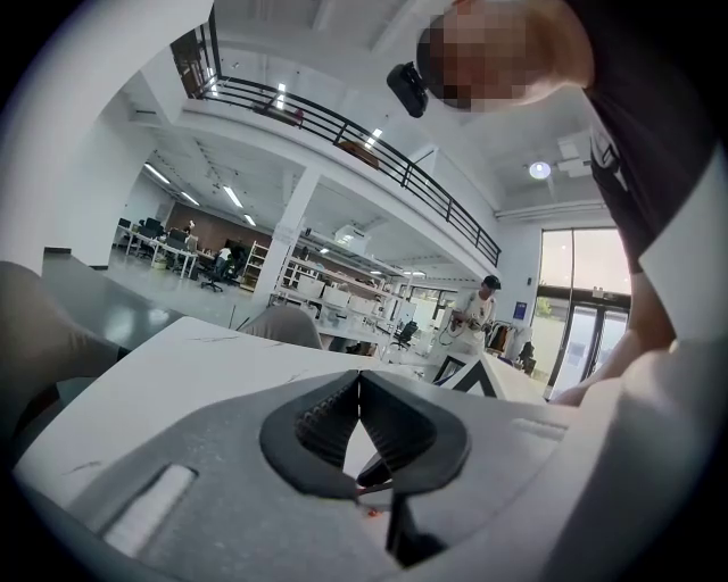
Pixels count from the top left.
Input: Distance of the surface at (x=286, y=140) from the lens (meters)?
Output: The camera is 1.79 meters from the surface at (x=286, y=140).
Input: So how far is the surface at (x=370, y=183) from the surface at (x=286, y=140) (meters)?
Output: I'd say 1.35 meters.
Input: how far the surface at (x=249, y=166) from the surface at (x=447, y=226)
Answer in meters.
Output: I get 3.97 meters.
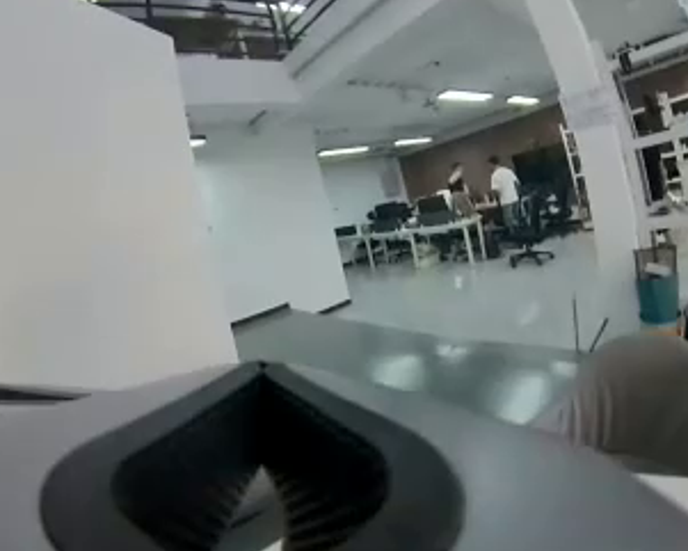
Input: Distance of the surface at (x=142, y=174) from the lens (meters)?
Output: The camera is 1.01 meters from the surface at (x=142, y=174).
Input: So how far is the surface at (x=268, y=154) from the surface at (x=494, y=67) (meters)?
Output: I'd say 3.34 meters.
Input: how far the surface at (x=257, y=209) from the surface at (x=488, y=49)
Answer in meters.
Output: I get 3.47 meters.
